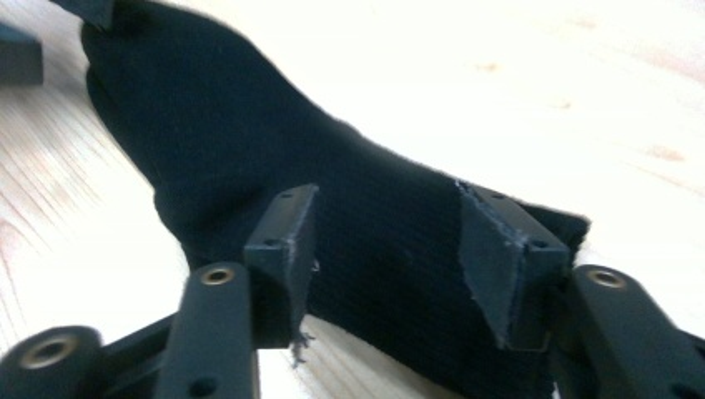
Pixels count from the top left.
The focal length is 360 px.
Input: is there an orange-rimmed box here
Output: No
Input: Which of the surface at (567, 95) or the surface at (348, 170) is the shorter distance from the camera?
Output: The surface at (348, 170)
Input: what depth is the sock at (374, 241) at
Output: 0.13 metres
Input: is the surface at (494, 353) more distant from the lens than the surface at (591, 288)
Output: Yes
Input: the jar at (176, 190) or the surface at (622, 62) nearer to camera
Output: Not found
